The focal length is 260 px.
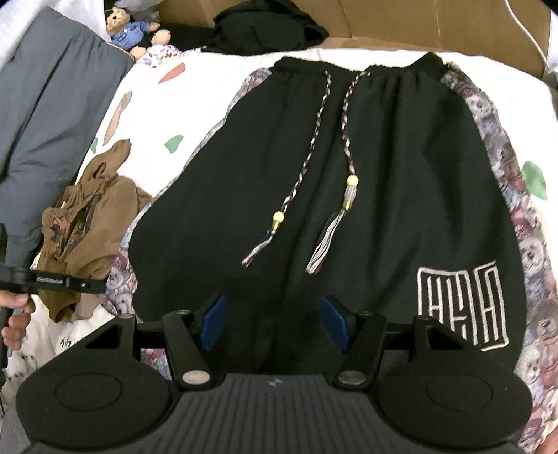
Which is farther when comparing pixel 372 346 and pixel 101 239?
pixel 101 239

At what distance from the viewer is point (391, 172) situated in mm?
233

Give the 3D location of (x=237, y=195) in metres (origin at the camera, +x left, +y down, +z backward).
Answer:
(0.047, -0.036, -0.304)

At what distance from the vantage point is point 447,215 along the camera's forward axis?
0.669ft

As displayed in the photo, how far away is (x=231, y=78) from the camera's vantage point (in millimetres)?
492

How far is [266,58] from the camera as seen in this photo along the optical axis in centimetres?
48.8

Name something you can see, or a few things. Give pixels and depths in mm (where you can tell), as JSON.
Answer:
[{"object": "white bedsheet", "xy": [147, 114], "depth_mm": 517}, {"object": "black garment", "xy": [268, 24], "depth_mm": 473}, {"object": "teddy bear", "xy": [127, 24]}, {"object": "grey cushion", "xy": [47, 114]}]

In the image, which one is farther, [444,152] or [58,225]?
[58,225]

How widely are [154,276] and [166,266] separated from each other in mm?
20

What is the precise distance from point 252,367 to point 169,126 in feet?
1.543

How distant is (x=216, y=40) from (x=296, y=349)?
69.7 centimetres

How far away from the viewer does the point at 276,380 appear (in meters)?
0.055

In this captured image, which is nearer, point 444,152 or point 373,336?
point 373,336

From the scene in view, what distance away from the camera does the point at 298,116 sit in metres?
0.334

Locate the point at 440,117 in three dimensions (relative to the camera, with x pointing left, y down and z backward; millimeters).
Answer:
(-183, -127, -245)

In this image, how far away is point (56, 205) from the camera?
1.743 ft

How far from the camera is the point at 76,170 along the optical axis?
57.0cm

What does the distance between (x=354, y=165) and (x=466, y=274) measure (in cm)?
15.0
